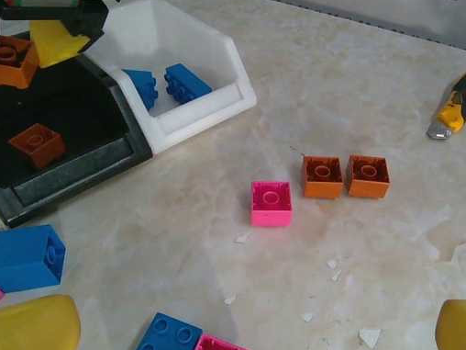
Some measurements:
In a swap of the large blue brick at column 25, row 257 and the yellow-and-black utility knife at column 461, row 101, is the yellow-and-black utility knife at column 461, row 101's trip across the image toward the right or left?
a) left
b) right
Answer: a
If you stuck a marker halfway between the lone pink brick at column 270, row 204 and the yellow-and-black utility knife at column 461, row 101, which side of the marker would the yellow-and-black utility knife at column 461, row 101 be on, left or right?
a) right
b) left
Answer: a
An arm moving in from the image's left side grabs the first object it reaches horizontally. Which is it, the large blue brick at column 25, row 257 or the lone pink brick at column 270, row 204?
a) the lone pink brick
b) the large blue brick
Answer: b
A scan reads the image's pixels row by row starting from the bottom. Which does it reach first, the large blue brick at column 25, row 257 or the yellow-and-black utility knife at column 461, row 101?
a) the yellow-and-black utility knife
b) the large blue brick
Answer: b
